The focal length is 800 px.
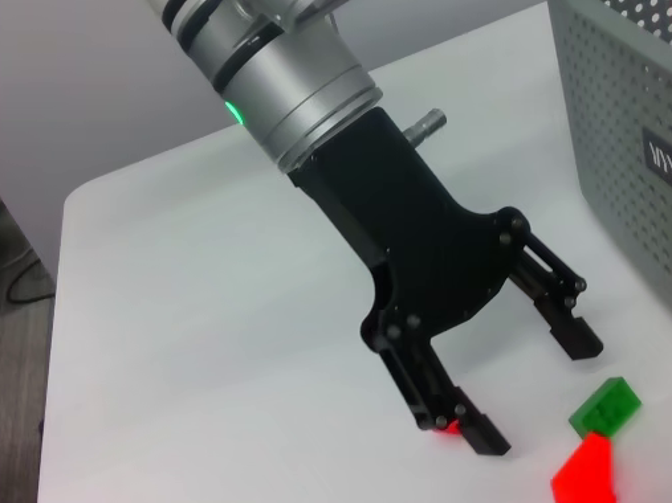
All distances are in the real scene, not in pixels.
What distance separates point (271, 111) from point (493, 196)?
0.818 feet

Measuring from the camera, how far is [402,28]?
820 millimetres

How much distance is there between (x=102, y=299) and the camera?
0.585 metres

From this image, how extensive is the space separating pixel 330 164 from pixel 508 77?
382mm

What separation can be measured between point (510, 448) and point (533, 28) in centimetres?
46.2

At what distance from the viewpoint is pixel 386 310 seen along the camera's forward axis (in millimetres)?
330

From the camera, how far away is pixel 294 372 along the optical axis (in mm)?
462

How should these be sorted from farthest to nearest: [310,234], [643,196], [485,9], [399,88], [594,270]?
[485,9] > [399,88] > [310,234] > [594,270] > [643,196]

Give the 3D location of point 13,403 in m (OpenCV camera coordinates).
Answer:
(-0.689, 0.324, 1.755)

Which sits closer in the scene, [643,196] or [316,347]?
[643,196]

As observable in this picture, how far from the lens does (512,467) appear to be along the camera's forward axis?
0.368m

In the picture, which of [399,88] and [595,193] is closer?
[595,193]

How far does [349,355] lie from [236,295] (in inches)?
4.40

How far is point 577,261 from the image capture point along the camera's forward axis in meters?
0.462

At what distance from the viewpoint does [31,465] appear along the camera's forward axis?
1.587 m

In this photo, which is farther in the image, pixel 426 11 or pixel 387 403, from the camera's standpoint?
pixel 426 11

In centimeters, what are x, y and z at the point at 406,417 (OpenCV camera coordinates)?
(3.6, 8.4, 41.0)

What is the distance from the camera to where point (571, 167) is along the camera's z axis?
0.534m

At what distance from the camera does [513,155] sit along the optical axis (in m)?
0.567

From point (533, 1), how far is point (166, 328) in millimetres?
523

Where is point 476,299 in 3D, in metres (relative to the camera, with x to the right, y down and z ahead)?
(0.059, 0.020, 0.337)

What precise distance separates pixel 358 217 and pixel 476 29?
49.2 cm

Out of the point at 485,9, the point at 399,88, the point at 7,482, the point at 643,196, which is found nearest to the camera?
the point at 643,196
